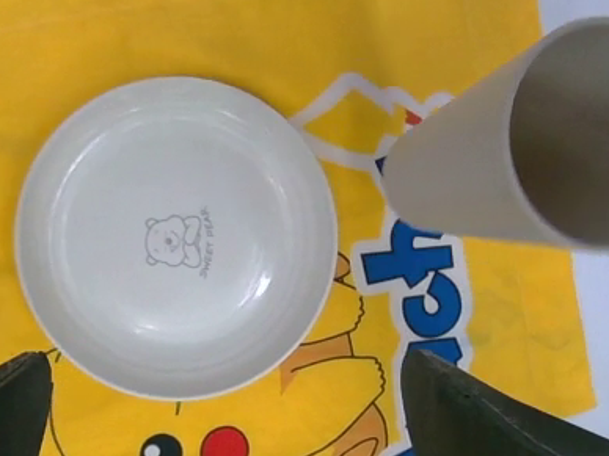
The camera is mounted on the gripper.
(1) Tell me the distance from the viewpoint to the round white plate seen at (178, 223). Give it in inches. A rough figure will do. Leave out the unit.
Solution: 16
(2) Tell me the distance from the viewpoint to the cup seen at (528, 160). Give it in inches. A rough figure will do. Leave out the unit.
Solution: 12
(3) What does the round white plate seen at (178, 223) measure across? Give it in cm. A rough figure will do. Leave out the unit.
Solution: 20
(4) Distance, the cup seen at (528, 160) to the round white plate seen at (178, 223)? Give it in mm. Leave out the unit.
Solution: 206
